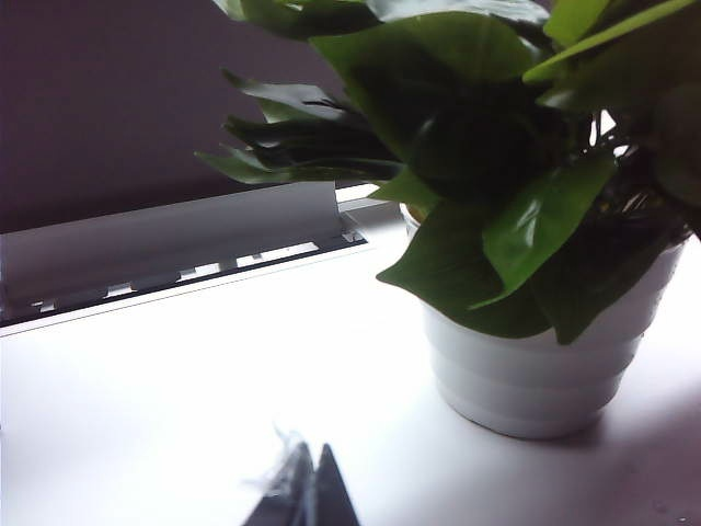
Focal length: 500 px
**Along the gripper's pointing direction, how far is the fingertip plane from the pot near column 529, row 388 (millimetres)?**
In the pointing direction, the distance still to close between the jaws and the pot is 149 mm.

**How much lateral travel brings the tool tip in line with the pot (millimetres)?**
Lining my fingers up with the pot takes a sideways move of 104 mm to the right.

